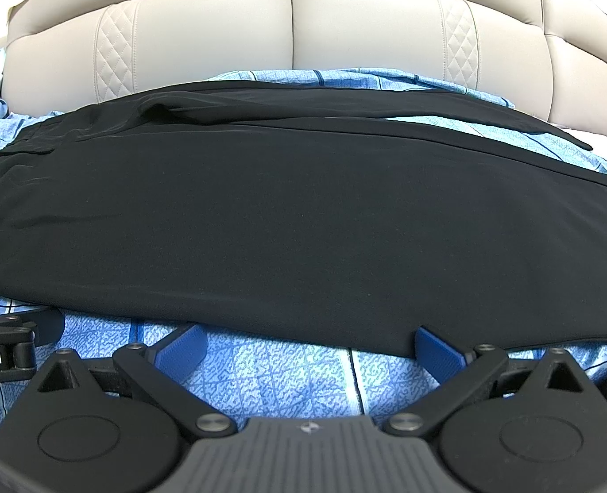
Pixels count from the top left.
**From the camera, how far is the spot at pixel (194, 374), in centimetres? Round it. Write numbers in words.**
Eleven centimetres

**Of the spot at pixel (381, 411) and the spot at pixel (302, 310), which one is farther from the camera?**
The spot at pixel (302, 310)

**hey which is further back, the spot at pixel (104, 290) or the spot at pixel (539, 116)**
The spot at pixel (539, 116)

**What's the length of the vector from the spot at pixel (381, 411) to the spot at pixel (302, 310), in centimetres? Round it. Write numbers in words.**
Five centimetres

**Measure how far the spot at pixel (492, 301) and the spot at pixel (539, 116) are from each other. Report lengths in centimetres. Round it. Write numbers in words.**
Seventy-two centimetres

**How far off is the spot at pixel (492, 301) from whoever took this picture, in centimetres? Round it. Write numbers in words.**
Thirteen centimetres

